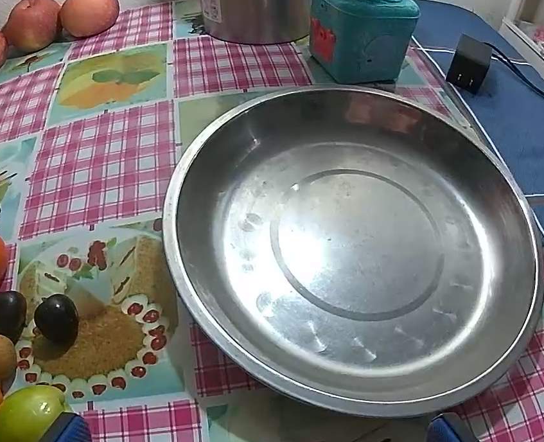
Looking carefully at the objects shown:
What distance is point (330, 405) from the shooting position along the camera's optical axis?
0.16 metres

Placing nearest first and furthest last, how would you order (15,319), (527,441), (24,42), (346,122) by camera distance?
(527,441) < (15,319) < (346,122) < (24,42)

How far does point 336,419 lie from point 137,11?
0.53 meters

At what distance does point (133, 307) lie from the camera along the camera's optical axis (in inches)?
8.53

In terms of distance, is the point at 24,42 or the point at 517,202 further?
the point at 24,42

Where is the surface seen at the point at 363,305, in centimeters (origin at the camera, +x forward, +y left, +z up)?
(22.0, -5.3, -4.8)

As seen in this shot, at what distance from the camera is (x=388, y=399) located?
0.532 feet

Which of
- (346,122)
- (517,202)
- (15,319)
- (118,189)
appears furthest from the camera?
(346,122)

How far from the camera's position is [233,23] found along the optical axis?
37.7cm

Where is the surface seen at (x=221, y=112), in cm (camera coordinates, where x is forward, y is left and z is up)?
(31.8, 4.1, 9.1)

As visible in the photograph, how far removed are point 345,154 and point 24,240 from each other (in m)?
0.24

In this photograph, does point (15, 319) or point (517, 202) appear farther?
point (517, 202)

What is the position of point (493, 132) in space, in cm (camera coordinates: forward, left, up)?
(32.8, -20.8, 9.4)

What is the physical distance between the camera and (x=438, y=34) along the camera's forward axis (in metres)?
0.45

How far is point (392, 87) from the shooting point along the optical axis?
35.4cm

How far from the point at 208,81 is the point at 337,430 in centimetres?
30.1

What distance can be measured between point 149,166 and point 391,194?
175 mm

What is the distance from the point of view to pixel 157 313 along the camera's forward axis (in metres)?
0.21

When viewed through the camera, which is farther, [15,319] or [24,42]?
[24,42]

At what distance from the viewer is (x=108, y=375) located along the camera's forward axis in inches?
7.53

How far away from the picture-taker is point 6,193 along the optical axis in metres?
0.27

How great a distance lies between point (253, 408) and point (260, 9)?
360mm

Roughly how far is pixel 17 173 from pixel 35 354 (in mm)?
168
